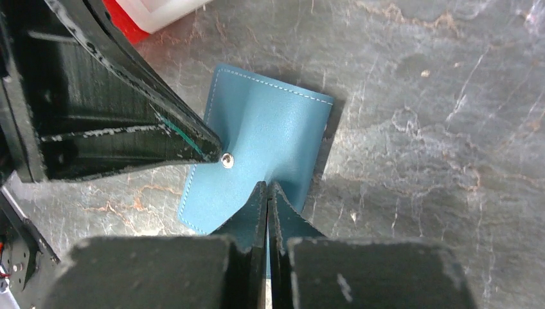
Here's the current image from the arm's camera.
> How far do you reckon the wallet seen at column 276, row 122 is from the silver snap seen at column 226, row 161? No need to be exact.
38 mm
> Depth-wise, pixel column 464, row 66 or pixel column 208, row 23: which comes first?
pixel column 464, row 66
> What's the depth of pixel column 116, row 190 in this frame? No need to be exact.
250 mm
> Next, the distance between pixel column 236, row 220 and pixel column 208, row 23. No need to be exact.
150 mm
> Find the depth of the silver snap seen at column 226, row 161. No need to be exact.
161 mm
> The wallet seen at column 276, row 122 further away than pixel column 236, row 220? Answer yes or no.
yes
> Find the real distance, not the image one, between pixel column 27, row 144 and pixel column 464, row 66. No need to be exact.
179 mm
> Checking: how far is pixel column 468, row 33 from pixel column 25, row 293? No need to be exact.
516 mm
